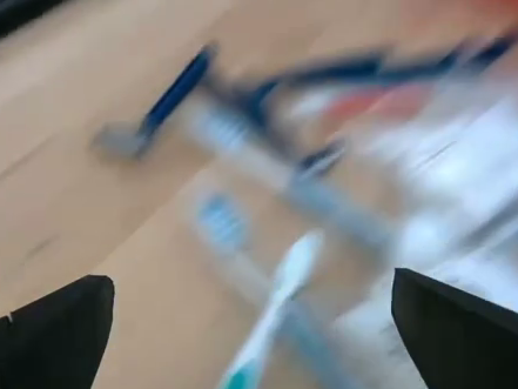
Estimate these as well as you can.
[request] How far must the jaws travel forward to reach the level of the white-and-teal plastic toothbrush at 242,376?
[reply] 4.6 cm
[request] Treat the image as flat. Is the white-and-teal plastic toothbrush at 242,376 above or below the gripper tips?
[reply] below
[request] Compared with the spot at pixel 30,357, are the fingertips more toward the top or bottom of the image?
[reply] top
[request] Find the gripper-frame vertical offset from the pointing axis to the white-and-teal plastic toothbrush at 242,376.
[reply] down: 7.8 cm
